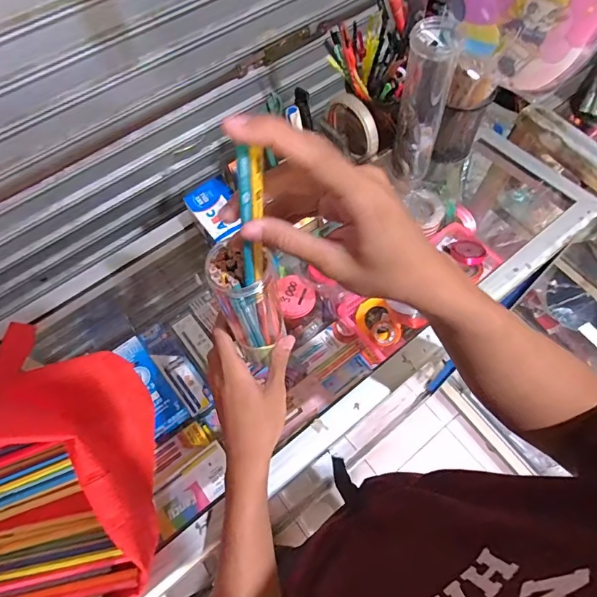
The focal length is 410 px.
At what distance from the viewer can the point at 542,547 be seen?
0.914ft

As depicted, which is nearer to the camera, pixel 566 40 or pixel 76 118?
pixel 566 40

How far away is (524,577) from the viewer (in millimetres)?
264

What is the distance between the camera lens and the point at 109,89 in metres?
0.741

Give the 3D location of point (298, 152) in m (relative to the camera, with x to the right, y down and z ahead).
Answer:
(0.000, -0.073, 0.208)

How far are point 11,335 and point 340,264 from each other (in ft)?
1.211

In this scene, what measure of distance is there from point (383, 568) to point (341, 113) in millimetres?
540

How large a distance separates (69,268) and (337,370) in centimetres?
65.7

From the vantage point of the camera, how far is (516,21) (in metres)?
0.477

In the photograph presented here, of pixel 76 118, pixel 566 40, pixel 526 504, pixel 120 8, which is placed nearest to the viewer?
pixel 526 504

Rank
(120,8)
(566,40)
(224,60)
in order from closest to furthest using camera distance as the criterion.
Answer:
(566,40), (120,8), (224,60)

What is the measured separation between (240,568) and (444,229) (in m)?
0.652

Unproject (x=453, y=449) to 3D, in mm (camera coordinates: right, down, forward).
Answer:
(434, 422, 1161)

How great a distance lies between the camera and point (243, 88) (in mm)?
919

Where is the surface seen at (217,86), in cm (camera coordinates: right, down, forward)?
(-17.0, -44.7, 87.2)

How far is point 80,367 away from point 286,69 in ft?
2.704

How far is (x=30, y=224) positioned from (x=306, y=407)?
0.656 m

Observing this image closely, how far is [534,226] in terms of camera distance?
2.571 feet

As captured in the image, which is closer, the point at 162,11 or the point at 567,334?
the point at 162,11

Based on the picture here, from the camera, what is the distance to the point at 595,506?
26.9cm

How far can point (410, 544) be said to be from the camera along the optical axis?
0.371 m

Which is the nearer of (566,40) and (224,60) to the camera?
(566,40)

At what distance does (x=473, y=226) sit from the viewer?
76.8cm
